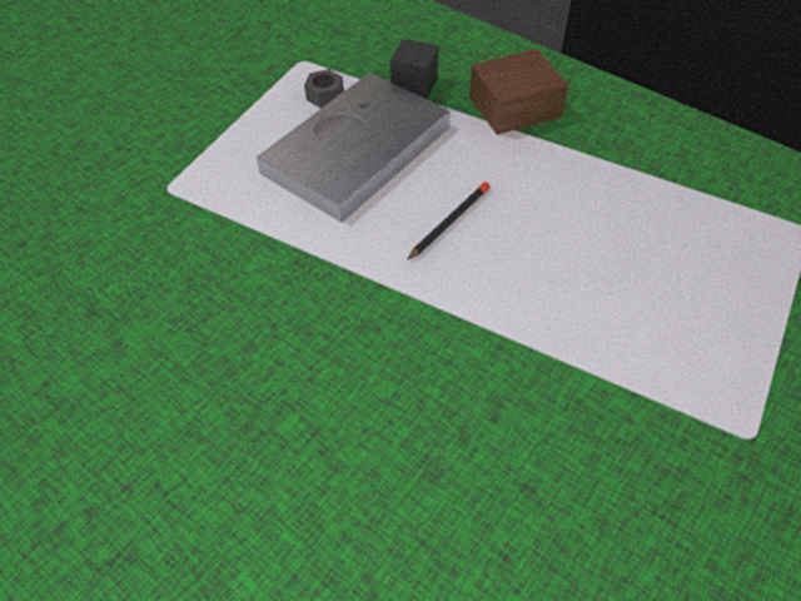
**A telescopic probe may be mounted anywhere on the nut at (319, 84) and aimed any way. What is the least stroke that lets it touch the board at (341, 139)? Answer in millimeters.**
8 mm.

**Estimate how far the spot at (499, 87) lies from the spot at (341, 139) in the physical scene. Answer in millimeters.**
144 mm.

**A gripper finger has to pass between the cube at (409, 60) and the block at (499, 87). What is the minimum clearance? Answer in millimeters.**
36 mm.

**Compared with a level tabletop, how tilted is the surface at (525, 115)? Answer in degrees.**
90 deg.

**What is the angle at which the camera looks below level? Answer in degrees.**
53 deg.

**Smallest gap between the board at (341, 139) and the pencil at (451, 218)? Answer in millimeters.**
63 mm.

